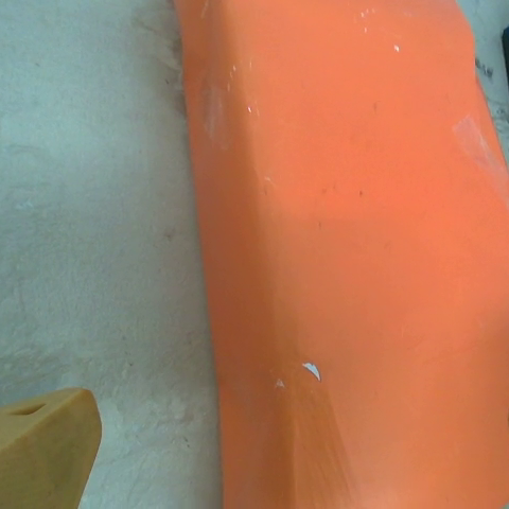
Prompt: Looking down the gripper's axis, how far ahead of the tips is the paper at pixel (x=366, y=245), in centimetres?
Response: Looks like 6.9 cm.

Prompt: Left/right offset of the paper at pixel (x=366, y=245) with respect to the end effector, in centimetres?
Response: My estimate is 2.4 cm right.

